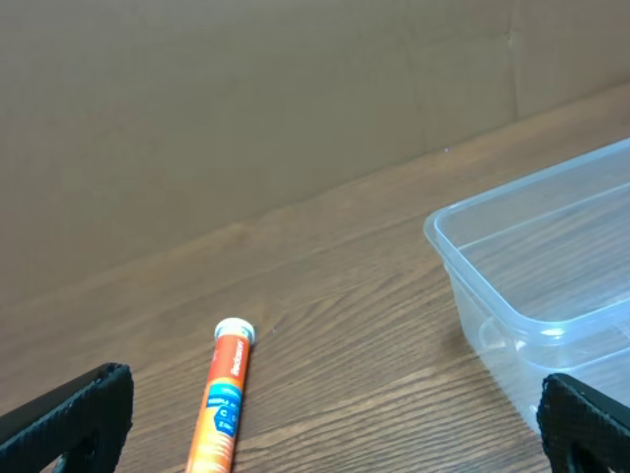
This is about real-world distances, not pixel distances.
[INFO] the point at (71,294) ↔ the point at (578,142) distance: 694 mm
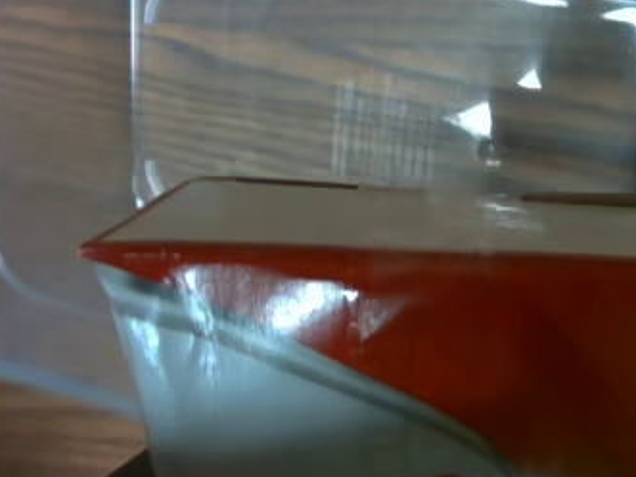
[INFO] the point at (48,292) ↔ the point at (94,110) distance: 94 mm
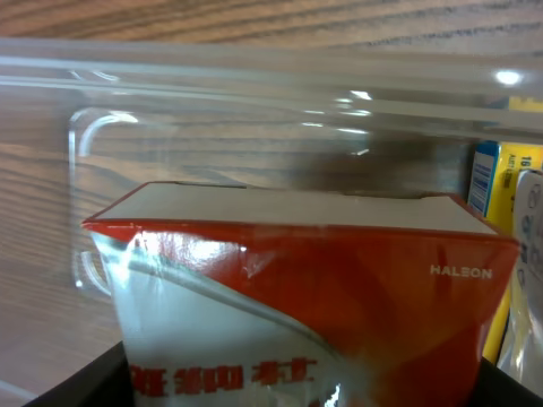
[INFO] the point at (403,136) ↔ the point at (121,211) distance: 121 mm
